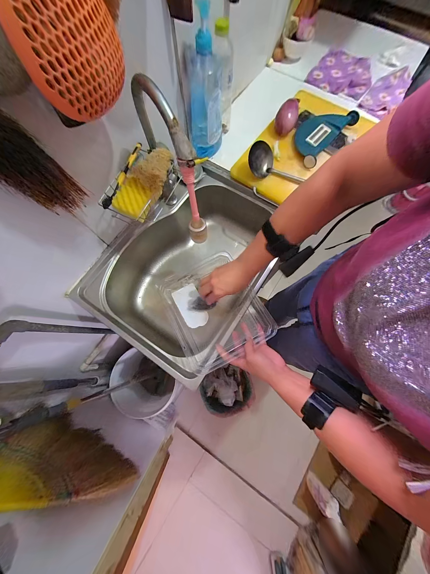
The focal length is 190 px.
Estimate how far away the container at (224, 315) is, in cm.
48.2
